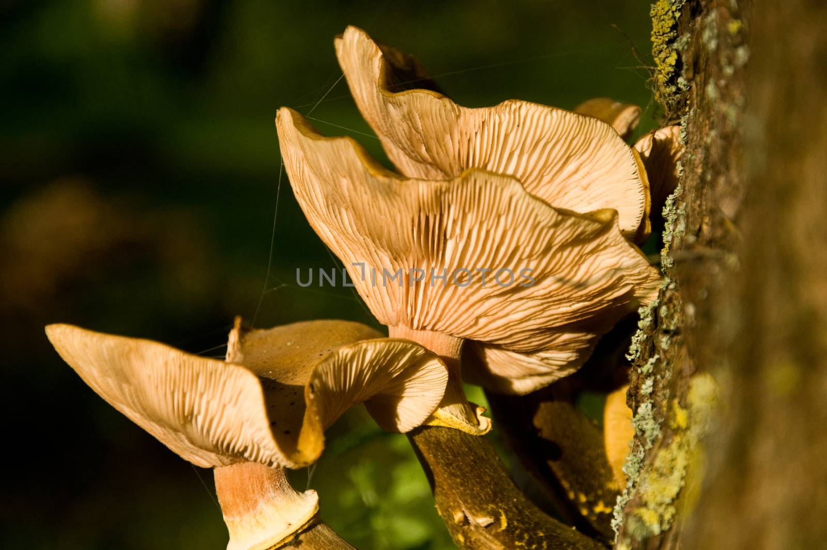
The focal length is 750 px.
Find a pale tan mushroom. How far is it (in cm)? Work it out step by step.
Location: (469, 243)
Endpoints: (287, 171), (611, 323)
Span in the image = √((611 - 287)² + (323 - 171)²) = 358 px
True span ≈ 6.7 cm
Depth = focal length · true span / span in the image = 750 · 6.7 / 358 = 14.0 cm
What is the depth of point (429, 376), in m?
0.152
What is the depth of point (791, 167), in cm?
9.0
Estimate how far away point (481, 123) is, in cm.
13.7
